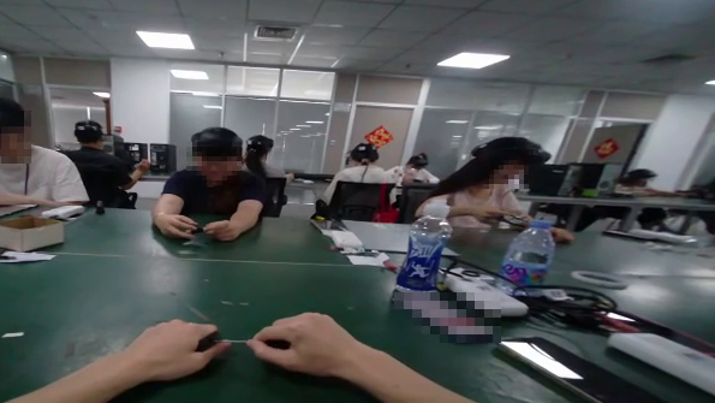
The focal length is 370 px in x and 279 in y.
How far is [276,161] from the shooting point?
5732mm

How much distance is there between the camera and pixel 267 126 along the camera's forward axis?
18.109 ft

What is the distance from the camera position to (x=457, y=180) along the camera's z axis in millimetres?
1880

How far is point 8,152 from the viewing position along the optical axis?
121.4cm

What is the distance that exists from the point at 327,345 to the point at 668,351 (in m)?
0.474

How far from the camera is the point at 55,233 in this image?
722 mm

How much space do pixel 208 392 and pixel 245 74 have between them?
6196mm

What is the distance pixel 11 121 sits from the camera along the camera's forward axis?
1.223m

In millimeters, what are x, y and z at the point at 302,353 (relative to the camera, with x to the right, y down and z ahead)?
(-52, 205, 361)

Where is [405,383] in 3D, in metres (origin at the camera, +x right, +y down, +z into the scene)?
(0.046, 0.225, 0.350)

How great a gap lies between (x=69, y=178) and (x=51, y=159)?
4.76 inches

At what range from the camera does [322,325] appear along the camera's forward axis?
39.2 cm

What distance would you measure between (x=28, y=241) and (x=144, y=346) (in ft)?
2.003

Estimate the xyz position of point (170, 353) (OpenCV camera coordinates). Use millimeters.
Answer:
(-183, 203, 324)

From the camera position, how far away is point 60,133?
586.8 cm

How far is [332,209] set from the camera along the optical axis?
3.003 metres
